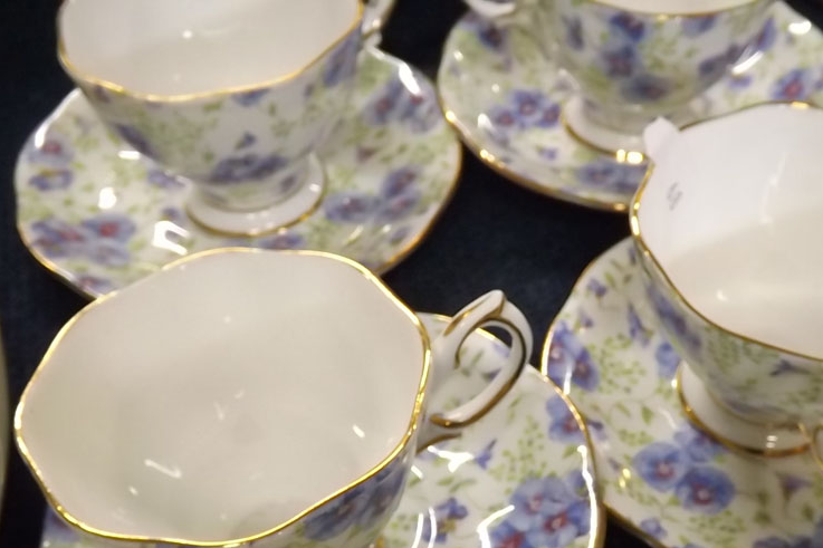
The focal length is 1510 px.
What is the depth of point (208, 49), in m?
0.474
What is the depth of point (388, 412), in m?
0.368
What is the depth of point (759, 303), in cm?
43.2
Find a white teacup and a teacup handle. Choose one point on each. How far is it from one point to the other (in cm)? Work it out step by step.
White teacup: at (247, 428), depth ≈ 38.6 cm
Teacup handle: at (450, 363), depth ≈ 34.5 cm
Difference in the image plane ≈ 5.6 cm
Depth difference = 38.6 - 34.5 = 4.1 cm
Total distance = sqrt(difference in the image plane^2 + depth difference^2) = sqrt(5.6^2 + 4.1^2) = 6.9 cm
